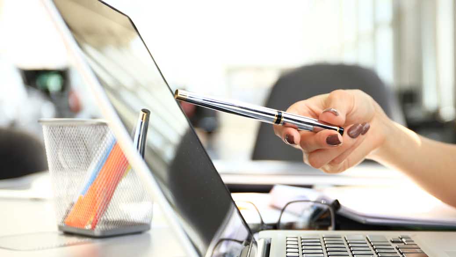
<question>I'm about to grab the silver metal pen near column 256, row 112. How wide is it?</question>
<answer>1.1 centimetres</answer>
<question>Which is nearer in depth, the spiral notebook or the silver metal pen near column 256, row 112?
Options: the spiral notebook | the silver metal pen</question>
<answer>the silver metal pen</answer>
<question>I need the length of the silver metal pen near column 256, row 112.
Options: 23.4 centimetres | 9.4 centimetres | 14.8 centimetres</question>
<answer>14.8 centimetres</answer>
